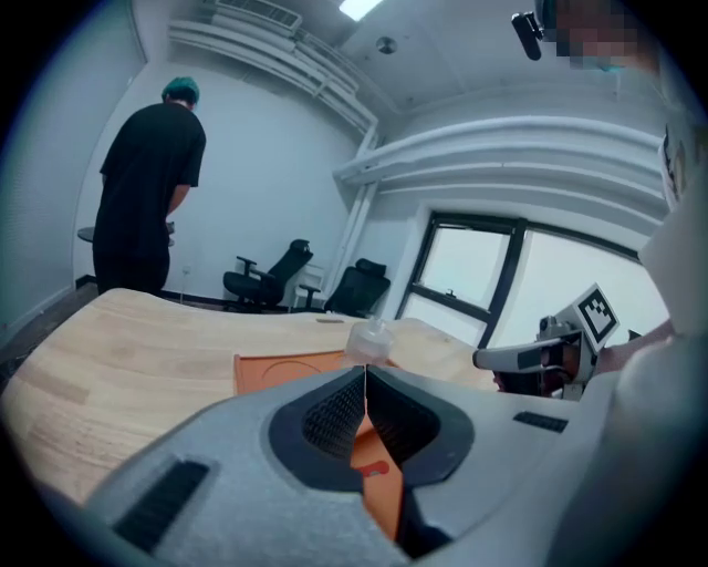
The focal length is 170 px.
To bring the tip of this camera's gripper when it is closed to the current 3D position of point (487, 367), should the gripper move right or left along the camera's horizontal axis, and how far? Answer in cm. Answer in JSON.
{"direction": "right", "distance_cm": 13.9}

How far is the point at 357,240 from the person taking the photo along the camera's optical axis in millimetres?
2157

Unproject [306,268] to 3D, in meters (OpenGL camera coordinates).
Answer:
(-0.675, 0.203, -2.136)

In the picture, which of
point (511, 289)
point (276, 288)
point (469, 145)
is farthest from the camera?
point (276, 288)

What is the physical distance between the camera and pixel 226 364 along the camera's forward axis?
0.231 meters

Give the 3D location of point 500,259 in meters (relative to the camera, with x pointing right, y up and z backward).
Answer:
(1.242, 0.213, -1.201)

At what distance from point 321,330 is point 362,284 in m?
1.193

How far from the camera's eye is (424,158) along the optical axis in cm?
117.8

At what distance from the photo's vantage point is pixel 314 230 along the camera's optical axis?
2.050 meters

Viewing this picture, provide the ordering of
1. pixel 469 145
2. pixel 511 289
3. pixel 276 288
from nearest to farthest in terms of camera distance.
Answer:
1. pixel 469 145
2. pixel 511 289
3. pixel 276 288

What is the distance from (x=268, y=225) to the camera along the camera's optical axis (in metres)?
1.699

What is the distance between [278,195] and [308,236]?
605 millimetres

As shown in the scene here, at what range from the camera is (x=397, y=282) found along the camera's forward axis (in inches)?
66.17

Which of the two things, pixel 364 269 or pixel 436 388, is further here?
pixel 364 269

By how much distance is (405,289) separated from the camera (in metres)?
1.790

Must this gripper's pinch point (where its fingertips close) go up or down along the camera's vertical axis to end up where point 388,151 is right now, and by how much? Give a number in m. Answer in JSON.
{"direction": "up", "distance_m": 1.222}

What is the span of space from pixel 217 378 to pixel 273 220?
74.82 inches

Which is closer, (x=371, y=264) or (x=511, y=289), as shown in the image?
(x=511, y=289)

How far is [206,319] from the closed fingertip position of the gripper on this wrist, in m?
0.429

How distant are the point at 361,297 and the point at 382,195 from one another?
1.364 meters

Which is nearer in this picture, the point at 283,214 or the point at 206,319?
the point at 206,319

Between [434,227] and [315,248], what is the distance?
1.463 m

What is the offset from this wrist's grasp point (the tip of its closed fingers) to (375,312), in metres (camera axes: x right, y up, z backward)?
(0.171, -0.249, -1.620)

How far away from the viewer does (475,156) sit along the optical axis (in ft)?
2.978

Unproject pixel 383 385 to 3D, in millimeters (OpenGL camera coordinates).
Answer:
(14, -56, -83)

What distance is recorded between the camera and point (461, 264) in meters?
1.473
